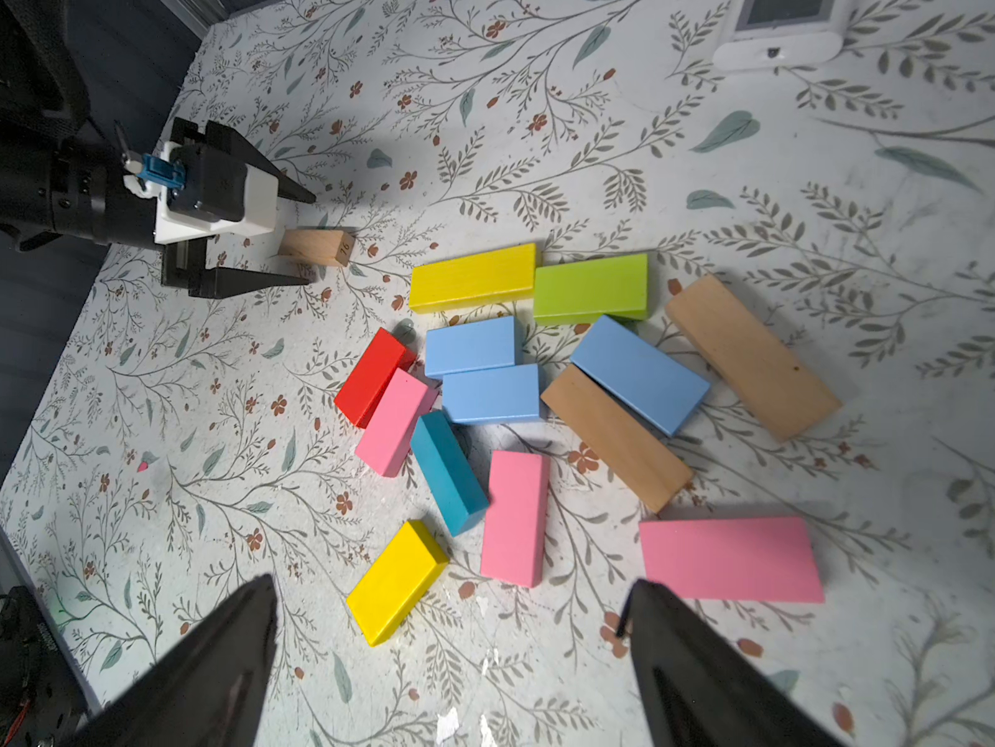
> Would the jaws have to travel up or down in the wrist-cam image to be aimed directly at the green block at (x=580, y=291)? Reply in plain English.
Aiming the end effector at the green block at (x=580, y=291) requires, in the camera image, a move up.
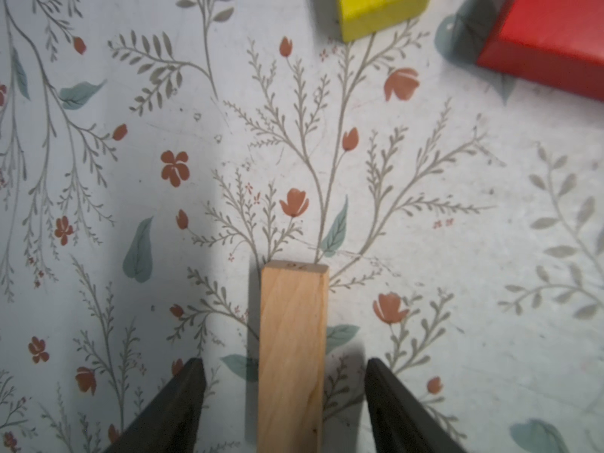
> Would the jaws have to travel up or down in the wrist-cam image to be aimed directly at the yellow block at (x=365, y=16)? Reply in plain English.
Aiming the end effector at the yellow block at (x=365, y=16) requires, in the camera image, a move up.
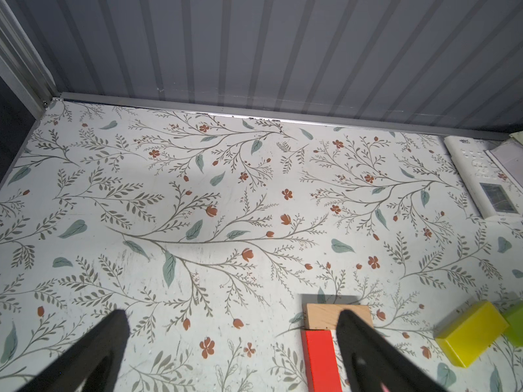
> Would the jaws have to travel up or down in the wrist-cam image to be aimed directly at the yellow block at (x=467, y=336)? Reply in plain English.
Aiming the end effector at the yellow block at (x=467, y=336) requires, in the camera image, a move down.
